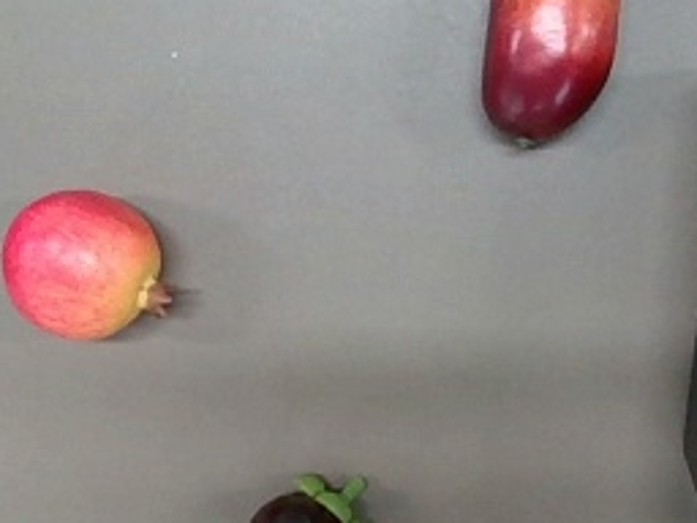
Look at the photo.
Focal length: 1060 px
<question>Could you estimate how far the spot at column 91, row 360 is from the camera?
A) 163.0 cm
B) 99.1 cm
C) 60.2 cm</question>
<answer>C) 60.2 cm</answer>
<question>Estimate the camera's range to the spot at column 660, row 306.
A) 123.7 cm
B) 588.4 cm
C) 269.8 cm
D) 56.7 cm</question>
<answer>D) 56.7 cm</answer>
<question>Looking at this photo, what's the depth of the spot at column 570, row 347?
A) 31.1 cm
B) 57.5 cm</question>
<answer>B) 57.5 cm</answer>
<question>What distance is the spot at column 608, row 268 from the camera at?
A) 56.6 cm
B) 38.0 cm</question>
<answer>A) 56.6 cm</answer>
